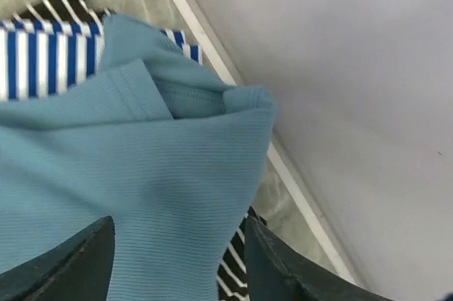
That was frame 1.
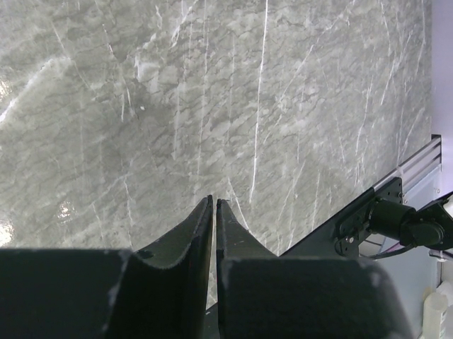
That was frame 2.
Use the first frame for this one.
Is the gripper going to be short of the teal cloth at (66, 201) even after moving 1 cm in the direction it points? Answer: yes
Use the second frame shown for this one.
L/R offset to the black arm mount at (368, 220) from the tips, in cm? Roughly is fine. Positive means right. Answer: +26
